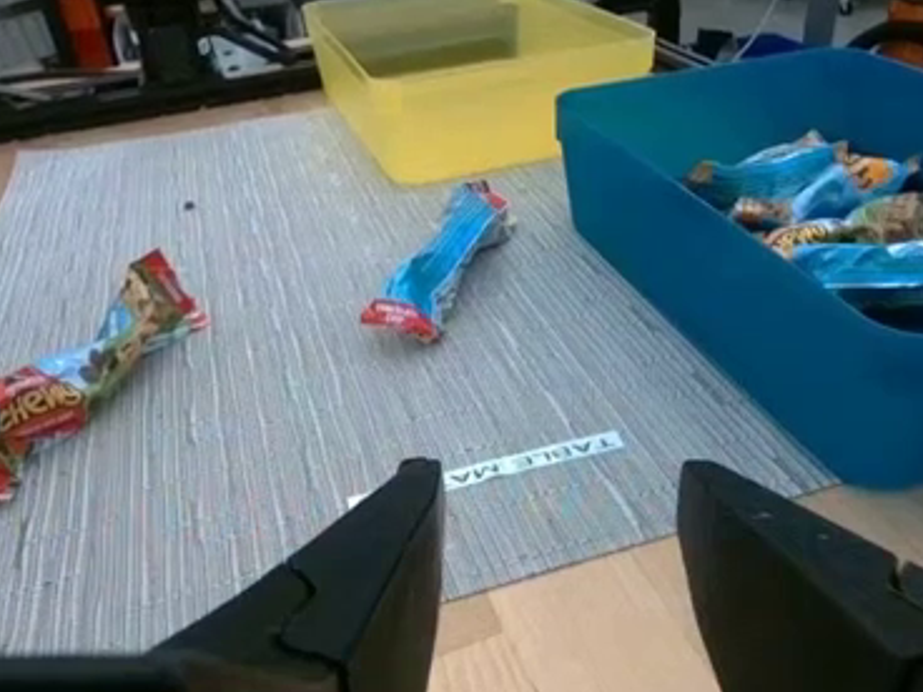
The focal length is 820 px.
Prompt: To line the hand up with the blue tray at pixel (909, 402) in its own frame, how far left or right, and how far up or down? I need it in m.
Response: right by 0.11m and down by 0.04m

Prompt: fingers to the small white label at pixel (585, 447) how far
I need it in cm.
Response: 19cm

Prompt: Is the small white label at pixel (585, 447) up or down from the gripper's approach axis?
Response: down

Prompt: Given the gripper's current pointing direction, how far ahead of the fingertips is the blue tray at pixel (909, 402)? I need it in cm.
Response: 12cm

